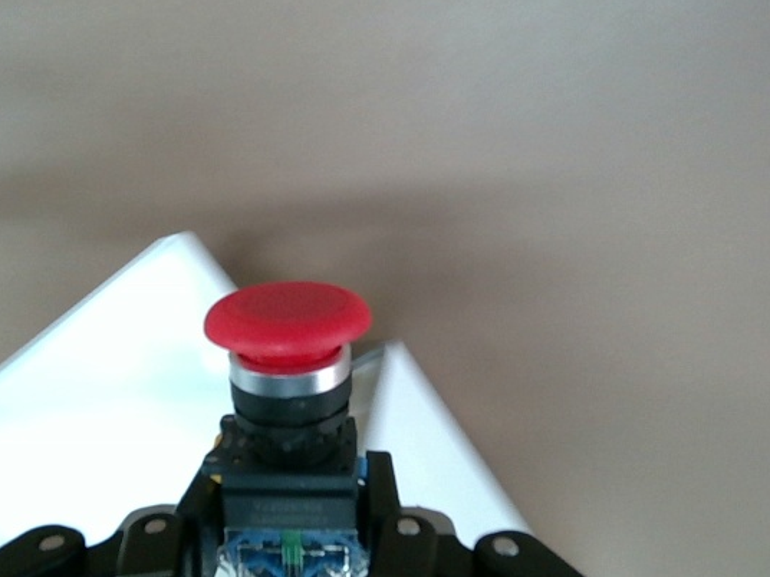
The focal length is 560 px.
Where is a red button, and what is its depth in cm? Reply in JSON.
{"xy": [285, 327], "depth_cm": 12.0}
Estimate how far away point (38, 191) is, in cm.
46.1
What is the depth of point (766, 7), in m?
0.34
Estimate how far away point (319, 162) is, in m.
0.41
